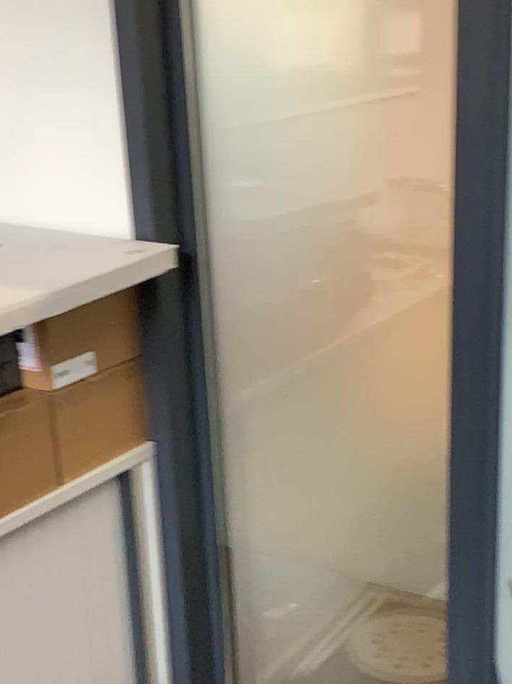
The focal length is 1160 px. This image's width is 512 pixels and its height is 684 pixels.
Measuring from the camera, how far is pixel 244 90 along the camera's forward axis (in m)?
2.04

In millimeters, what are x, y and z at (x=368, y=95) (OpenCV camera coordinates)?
(186, -402, 1911)

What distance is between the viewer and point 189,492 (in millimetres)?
2280

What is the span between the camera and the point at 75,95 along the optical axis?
2108 mm

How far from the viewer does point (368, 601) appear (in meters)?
3.07

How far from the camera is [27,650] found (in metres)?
2.03

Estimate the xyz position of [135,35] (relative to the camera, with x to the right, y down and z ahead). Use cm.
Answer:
(-20, -52, 203)

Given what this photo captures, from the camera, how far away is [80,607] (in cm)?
215

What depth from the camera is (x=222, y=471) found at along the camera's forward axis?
7.67 feet

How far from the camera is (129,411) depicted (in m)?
2.17

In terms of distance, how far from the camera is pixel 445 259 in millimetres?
1897

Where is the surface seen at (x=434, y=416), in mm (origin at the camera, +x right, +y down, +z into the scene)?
(313, 131, 2015)
